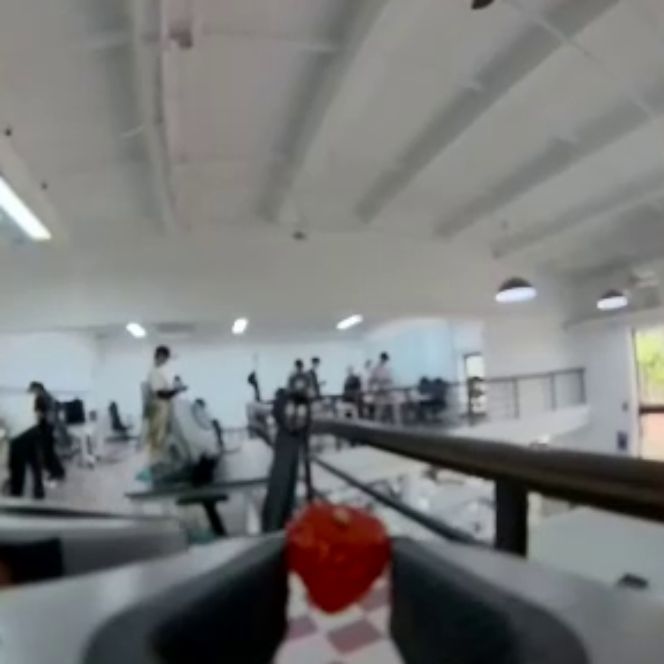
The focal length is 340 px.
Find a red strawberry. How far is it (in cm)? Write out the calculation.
Location: (336, 554)
Endpoints: (300, 516), (369, 585)
Size in pixels = √((369 - 300)² + (585 - 516)²) = 98 px
Actual size ≈ 2.5 cm
Distance = focal length · actual size / size in pixels = 340 · 2.5 / 98 = 8.7 cm
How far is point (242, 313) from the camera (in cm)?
456.0
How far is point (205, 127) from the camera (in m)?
2.813
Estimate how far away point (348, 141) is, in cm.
338.2
